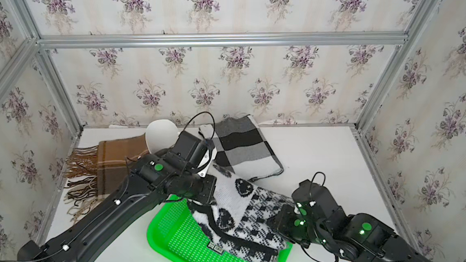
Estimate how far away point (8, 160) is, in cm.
87.8
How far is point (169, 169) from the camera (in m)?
0.534
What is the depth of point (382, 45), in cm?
101.3
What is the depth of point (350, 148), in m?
1.192
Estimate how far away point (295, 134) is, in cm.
122.4
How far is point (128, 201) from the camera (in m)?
0.485
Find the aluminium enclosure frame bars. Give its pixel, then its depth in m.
(43, 42), 0.955 m
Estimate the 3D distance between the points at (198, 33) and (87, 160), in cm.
60.9
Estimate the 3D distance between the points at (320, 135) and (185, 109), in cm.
56.7
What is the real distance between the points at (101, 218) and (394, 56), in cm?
106.9
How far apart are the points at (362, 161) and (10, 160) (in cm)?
119.8
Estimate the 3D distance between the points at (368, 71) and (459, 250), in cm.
63.7
